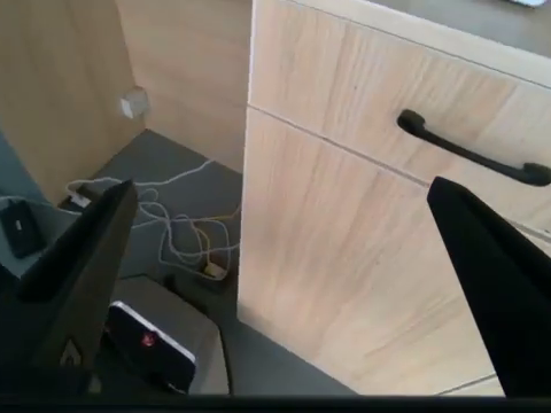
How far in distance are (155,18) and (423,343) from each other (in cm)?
102.9

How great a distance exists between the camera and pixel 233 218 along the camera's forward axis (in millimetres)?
1243

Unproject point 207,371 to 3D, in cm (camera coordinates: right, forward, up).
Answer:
(-16.4, 88.4, -39.5)

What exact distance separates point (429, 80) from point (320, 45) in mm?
99

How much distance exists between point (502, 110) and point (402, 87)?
0.266 feet

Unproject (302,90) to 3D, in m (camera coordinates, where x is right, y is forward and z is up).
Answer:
(0.027, 0.389, 0.121)

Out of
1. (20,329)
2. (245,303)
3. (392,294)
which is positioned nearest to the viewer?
(20,329)

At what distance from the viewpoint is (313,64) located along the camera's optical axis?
358mm

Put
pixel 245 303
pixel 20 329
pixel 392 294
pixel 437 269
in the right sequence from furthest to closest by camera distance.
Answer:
pixel 245 303
pixel 392 294
pixel 437 269
pixel 20 329

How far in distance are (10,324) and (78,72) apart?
3.910 ft

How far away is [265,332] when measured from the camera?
97.9 centimetres

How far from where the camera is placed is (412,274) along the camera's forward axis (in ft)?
1.65

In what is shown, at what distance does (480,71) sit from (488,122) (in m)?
0.05

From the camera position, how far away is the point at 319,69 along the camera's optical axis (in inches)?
14.18

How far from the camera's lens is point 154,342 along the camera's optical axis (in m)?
0.89

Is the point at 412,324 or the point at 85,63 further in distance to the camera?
the point at 85,63

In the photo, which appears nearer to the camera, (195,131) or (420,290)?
(420,290)

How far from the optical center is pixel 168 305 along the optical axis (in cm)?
95.9

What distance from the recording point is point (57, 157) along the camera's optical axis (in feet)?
3.73

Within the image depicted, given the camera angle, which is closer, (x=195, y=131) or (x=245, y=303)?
(x=245, y=303)

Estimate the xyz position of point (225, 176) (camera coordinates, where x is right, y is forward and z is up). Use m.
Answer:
(-0.179, 1.322, 0.108)

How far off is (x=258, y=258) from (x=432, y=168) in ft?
1.26

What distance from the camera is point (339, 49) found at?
335 mm
